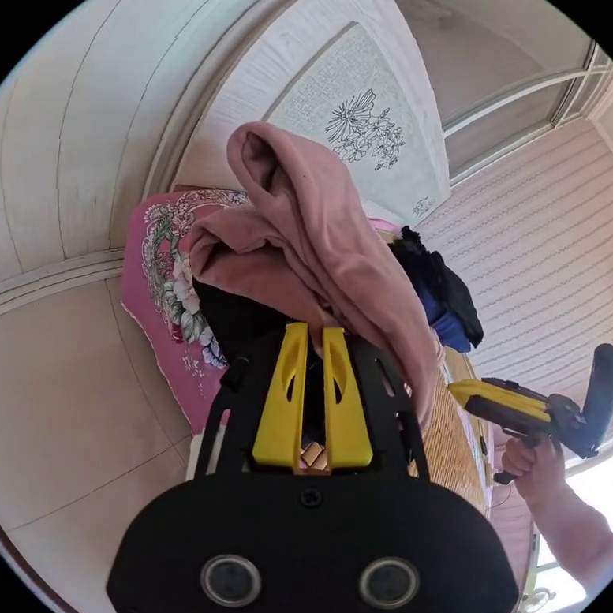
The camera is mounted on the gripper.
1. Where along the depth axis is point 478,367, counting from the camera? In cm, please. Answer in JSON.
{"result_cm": 194.8}
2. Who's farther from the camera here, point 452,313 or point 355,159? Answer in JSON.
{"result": "point 355,159"}
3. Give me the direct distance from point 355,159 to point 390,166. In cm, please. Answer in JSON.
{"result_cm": 25.3}
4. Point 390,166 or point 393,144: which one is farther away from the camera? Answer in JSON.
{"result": "point 390,166"}
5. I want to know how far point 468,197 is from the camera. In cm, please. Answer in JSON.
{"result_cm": 153.9}
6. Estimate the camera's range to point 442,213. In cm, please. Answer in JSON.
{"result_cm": 176.4}
